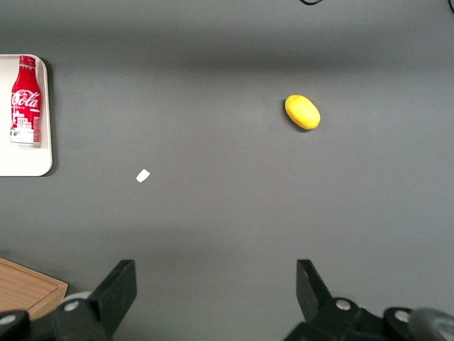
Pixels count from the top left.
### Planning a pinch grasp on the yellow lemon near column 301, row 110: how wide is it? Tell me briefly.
Maybe 4.8 cm.

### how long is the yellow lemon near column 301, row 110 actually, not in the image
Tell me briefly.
My estimate is 7.8 cm.

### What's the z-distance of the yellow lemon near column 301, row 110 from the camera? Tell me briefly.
Maybe 53.3 cm.

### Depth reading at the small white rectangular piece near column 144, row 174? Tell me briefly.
58.3 cm.

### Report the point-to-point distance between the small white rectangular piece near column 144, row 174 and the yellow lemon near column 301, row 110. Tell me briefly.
Roughly 33.9 cm in a straight line.

